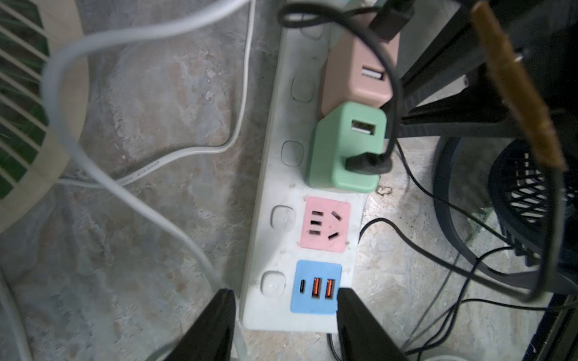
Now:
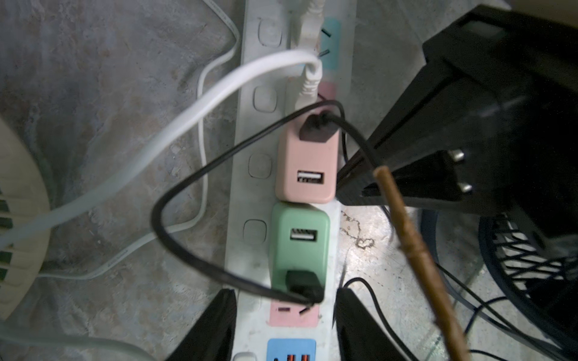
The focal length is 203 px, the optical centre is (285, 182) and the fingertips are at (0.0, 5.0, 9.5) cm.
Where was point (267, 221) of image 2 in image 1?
[305, 144]
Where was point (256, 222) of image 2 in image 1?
[294, 143]
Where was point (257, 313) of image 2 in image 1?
[289, 232]
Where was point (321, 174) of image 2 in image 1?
[381, 74]
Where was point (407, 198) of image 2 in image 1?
[445, 123]
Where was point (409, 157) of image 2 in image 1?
[463, 68]
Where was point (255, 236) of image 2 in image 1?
[292, 157]
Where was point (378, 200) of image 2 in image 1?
[415, 129]
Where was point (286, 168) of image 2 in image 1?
[351, 62]
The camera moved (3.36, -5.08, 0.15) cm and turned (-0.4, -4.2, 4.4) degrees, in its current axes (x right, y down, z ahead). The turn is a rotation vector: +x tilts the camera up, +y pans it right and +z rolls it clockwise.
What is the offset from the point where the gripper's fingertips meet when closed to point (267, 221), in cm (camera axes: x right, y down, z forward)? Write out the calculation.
In image 1: (305, 144)
Lens distortion: small
Corrected for the turn = (305, 144) rotated by (0.4, 4.2, -4.4) degrees = (317, 140)
Parallax in y = 140 - 221 = -81 px
Pixels from centre = 140 - 182 = -42 px
Depth = (focal length * move down - pixels from centre * move ahead) / parallax = (203 * (-5.08) - (-42) * 0.15) / (-81) = (-1031.24 - (-6.3)) / (-81) = -1024.94 / (-81) = 12.7 cm
Right of the camera = (x - centre x) * depth / focal length = (267 - 285) * 12.7 / 203 = -1.1 cm
Down from the camera = (y - centre y) * depth / focal length = (221 - 182) * 12.7 / 203 = 2.4 cm
From the fingertips = (right, down, depth) - fingertips = (-1.1, 2.4, 12.7) - (0.0, 5.0, 9.5) = (-1.1, -2.6, 3.2) cm
Between the fingers? no
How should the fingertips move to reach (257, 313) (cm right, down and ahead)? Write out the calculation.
In image 1: (289, 232)
Lens distortion: small
Corrected for the turn = (289, 232) rotated by (0.4, 4.2, -4.4) degrees = (308, 230)
Parallax in y = 230 - 313 = -83 px
Pixels from centre = 230 - 182 = 48 px
Depth = (focal length * move down - pixels from centre * move ahead) / parallax = (203 * (-5.08) - 48 * 0.15) / (-83) = (-1031.24 - 7.2) / (-83) = -1038.44 / (-83) = 12.5 cm
Right of the camera ~ -1.7 cm
Down from the camera ~ 7.5 cm
From the fingertips = (right, down, depth) - fingertips = (-1.7, 7.5, 12.5) - (0.0, 5.0, 9.5) = (-1.7, 2.5, 3.0) cm
Between the fingers? no
